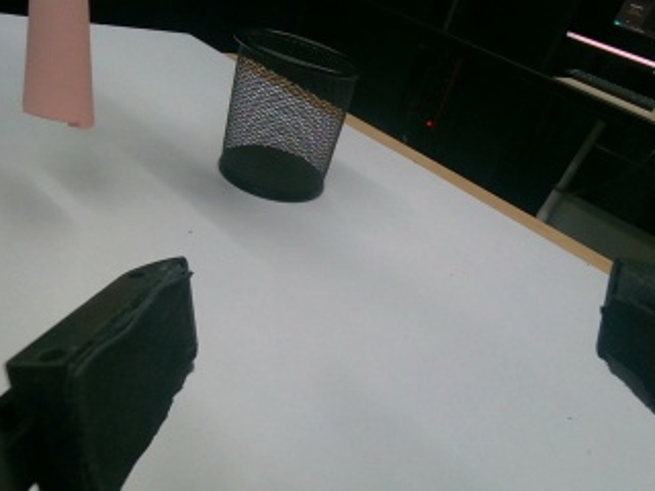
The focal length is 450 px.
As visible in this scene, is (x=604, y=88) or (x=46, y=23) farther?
(x=604, y=88)

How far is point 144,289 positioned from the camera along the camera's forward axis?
0.076 m

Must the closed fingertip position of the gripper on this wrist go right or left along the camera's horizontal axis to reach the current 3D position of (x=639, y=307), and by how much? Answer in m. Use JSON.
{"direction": "right", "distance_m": 0.035}

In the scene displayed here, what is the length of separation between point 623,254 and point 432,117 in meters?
0.896

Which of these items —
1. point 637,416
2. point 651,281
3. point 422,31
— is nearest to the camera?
point 651,281

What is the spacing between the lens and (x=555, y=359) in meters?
0.261

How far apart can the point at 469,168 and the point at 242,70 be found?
163.1 centimetres

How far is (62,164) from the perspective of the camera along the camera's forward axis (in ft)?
0.948

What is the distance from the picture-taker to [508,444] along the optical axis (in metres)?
0.198

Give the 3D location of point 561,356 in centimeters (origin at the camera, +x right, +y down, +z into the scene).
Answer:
(14.4, 6.9, 26.3)

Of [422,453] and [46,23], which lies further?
[46,23]

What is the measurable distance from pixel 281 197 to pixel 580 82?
1.248 meters

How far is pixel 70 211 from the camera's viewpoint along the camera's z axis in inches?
9.93

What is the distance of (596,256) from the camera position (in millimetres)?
463

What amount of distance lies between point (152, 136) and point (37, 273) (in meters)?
0.175

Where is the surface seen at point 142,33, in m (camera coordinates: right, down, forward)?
(-0.235, -0.271, 0.583)

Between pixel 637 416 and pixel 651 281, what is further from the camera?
pixel 637 416

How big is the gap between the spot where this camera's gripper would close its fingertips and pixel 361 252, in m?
0.189

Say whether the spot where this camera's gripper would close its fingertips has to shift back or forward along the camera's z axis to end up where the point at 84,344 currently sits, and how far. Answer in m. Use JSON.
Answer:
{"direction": "back", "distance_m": 0.051}

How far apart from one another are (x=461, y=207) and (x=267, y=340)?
270 mm

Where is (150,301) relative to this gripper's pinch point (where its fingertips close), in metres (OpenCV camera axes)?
(-0.045, 0.003, -0.037)

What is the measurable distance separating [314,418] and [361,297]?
3.52 inches

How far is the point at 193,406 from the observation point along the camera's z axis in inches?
6.89

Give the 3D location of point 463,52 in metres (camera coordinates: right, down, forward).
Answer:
(0.353, -0.501, 1.125)

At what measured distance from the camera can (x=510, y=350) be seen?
255mm

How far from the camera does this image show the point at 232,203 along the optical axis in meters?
0.305

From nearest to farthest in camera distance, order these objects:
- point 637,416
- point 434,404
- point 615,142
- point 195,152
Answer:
point 434,404 < point 637,416 < point 195,152 < point 615,142
